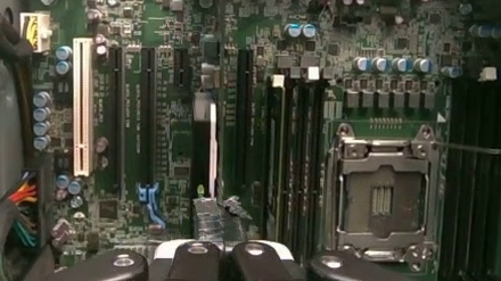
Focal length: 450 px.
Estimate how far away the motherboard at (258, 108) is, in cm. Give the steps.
True size ~ 27.3 cm
Edge pixels: (34, 98), (450, 118)
Size in pixels = sqrt((450 - 34)**2 + (118 - 98)**2) = 416 px
Distance = focal length * true size / size in pixels = 450 * 27.3 / 416 = 29.5 cm
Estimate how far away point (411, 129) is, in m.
0.298
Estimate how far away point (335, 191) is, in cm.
29.4
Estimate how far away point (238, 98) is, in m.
0.289
